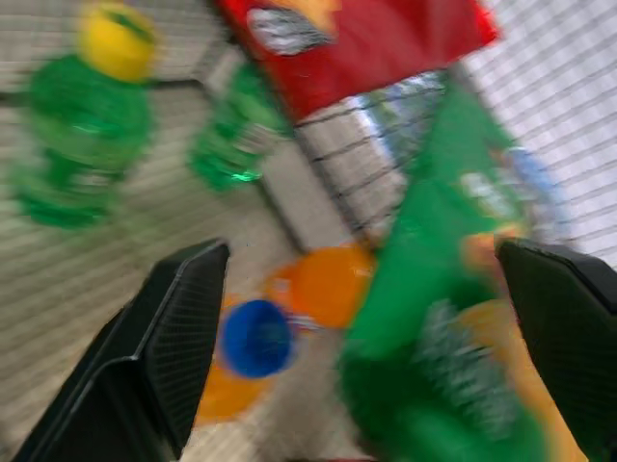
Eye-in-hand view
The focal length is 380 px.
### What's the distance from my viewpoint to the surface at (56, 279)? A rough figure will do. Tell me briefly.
Somewhere near 23 cm.

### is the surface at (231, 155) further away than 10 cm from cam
Yes.

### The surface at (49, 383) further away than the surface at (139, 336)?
Yes.

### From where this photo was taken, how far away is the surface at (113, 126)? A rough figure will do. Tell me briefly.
It's about 17 cm away.

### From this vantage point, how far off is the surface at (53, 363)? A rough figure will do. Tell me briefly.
Roughly 21 cm.

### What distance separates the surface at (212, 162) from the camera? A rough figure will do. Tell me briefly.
It's about 30 cm away.

